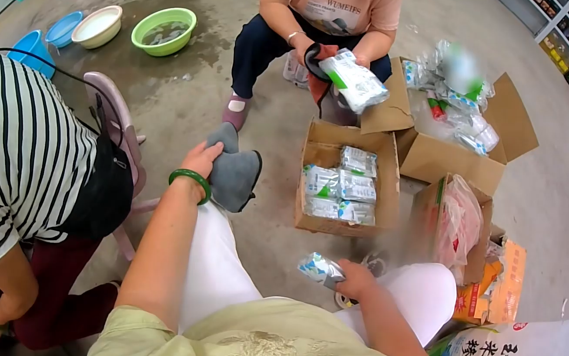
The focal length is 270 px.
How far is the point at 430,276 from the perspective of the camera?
466 millimetres

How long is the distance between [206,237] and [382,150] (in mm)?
758

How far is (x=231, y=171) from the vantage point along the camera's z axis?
0.490m

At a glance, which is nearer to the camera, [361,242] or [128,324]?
[128,324]

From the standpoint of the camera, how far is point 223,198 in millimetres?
496

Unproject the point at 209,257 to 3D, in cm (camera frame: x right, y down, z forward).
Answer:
(-13.2, 13.7, 44.3)

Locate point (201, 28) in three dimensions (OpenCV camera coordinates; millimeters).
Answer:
(-441, -828, 1257)

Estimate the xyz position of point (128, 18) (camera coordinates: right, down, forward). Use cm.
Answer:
(-95.0, -102.8, 124.6)

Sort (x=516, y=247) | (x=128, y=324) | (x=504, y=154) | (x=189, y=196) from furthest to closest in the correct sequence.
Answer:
(x=504, y=154)
(x=516, y=247)
(x=189, y=196)
(x=128, y=324)

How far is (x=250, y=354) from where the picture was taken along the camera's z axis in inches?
8.82

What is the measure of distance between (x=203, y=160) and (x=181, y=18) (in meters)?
1.117

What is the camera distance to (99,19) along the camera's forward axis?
3.530ft

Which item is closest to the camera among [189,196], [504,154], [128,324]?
[128,324]

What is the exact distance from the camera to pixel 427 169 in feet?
3.039

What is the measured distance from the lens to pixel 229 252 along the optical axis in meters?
0.476

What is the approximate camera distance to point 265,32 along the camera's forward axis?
734mm

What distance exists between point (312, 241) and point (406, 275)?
0.469m

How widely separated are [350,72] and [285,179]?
1.699 ft

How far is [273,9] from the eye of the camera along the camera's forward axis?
0.682 m

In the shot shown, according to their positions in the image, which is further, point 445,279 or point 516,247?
point 516,247

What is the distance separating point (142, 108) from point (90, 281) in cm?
74.7

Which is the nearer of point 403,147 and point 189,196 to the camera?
point 189,196

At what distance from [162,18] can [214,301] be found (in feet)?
4.248
